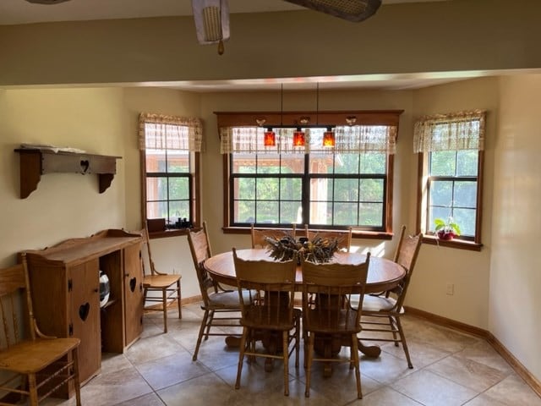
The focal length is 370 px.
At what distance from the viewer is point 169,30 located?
2283 millimetres

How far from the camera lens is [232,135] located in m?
4.24

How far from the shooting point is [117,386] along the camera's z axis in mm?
2629

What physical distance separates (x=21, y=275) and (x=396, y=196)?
3.50 m

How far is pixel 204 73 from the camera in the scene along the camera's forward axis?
7.47 feet

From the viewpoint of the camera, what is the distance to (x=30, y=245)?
2633 mm

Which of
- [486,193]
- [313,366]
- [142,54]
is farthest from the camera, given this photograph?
[486,193]

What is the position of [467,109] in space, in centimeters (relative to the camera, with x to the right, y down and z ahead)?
(189, -89, 355)

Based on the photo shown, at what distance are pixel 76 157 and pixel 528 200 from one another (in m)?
3.44

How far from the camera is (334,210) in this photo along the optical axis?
4328mm

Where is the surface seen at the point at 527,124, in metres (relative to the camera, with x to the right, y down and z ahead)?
(1.96, -0.60, 2.83)

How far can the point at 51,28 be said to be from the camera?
234cm

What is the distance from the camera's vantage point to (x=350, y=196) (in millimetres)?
4289

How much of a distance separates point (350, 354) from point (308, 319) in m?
0.74

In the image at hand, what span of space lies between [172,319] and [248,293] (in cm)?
111

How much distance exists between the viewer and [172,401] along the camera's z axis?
2439 mm

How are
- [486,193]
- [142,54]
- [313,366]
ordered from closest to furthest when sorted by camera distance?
1. [142,54]
2. [313,366]
3. [486,193]

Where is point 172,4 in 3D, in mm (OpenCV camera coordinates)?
(-552, -1121, 2102)

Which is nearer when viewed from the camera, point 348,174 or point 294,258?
point 294,258

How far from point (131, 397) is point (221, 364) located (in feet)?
2.30

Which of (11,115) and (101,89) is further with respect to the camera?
(101,89)

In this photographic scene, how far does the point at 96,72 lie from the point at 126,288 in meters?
1.75

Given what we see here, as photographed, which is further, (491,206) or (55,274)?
(491,206)
